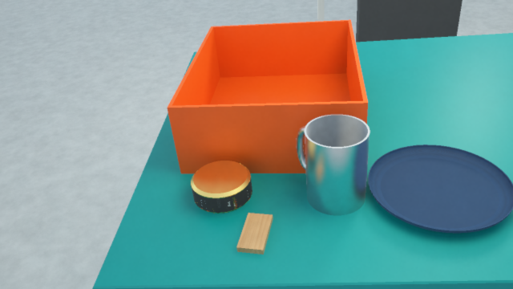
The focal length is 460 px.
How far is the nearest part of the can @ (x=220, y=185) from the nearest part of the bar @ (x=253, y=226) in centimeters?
2.0
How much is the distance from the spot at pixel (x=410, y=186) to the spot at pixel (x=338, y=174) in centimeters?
13.4
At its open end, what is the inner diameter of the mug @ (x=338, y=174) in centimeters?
7.8
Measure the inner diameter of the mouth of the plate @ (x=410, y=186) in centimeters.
18.5
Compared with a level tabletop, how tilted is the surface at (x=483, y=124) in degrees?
0
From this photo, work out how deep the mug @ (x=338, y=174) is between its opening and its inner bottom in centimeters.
10.6
